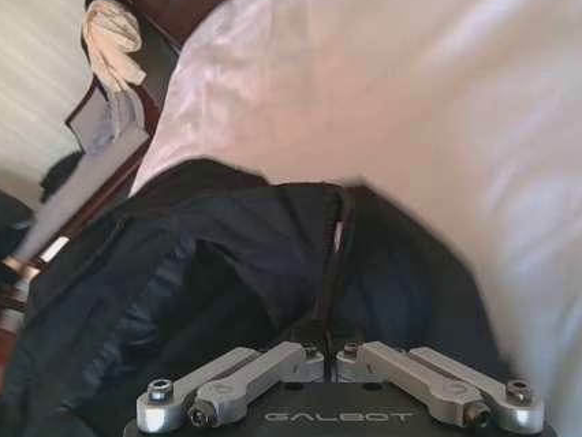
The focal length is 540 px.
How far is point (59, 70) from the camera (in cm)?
375.9
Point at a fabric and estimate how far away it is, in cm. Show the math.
Pixel: (111, 27)
Endpoints: (104, 0), (122, 91)
Span in pixels = sqrt((122 - 104)^2 + (91 - 0)^2) = 93 px
Actual span: about 48.4 cm
Depth = focal length * actual span / span in pixels = 540 * 48.4 / 93 = 281.0 cm
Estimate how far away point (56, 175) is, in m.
4.062
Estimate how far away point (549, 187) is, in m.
0.324
